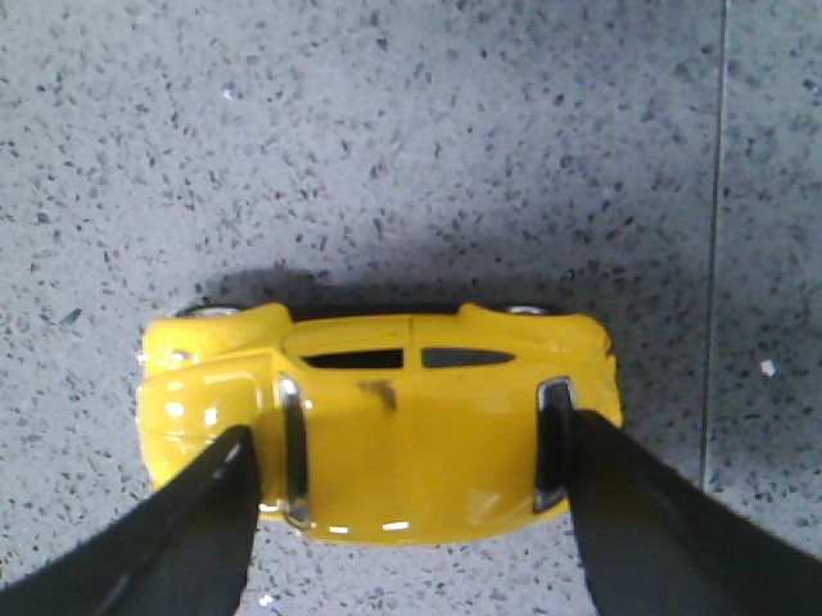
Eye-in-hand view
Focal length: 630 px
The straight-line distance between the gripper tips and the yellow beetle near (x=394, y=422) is 0.4 in.
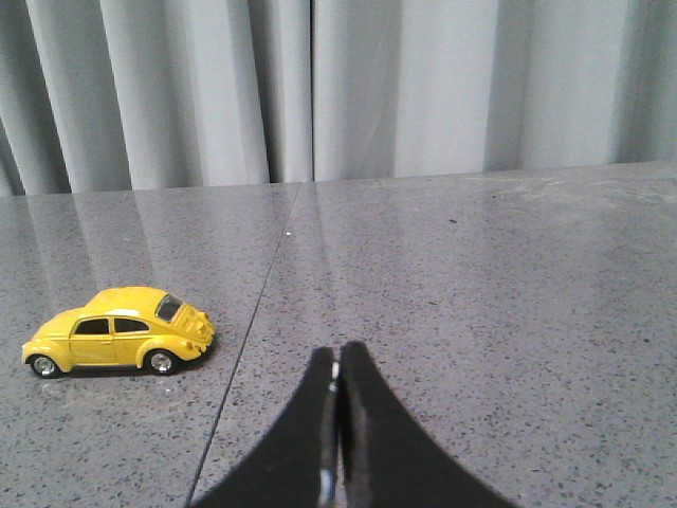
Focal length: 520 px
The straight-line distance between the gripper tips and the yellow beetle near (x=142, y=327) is 8.3 in.
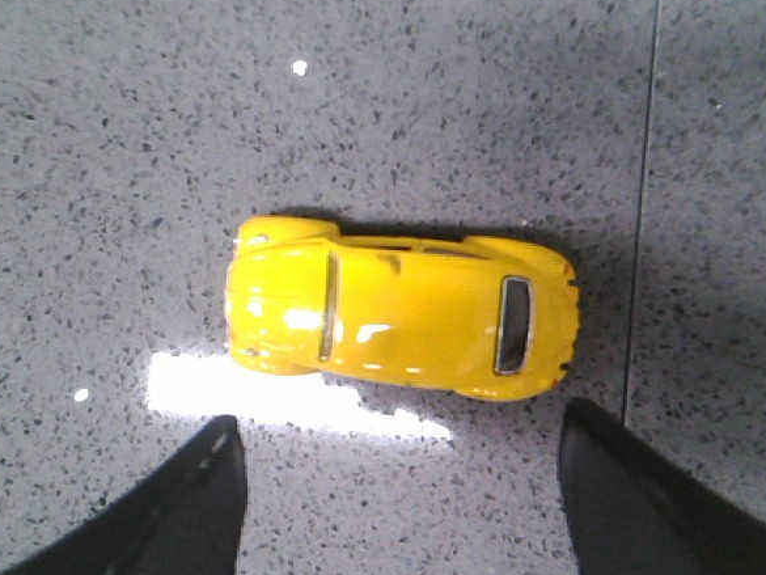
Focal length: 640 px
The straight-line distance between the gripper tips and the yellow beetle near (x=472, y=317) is 2.3 in.
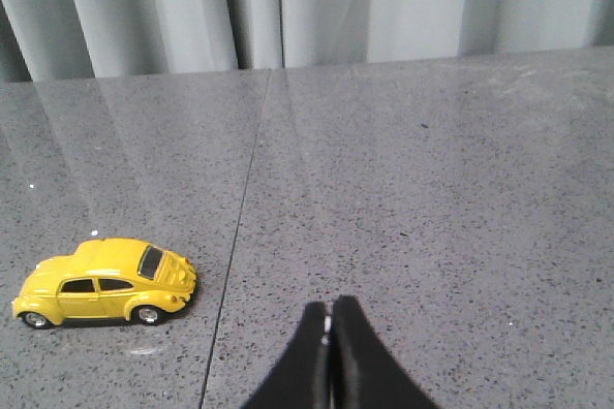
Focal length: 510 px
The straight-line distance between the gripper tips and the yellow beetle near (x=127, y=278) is 8.6 in.
